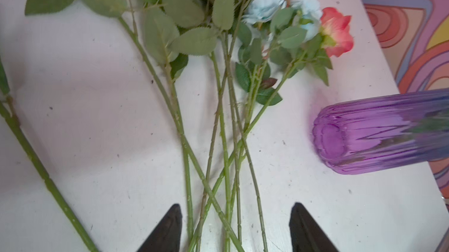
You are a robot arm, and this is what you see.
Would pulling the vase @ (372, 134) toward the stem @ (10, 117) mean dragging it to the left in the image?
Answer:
yes
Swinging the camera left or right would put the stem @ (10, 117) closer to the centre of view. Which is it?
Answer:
left
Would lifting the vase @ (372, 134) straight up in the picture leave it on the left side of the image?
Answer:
no
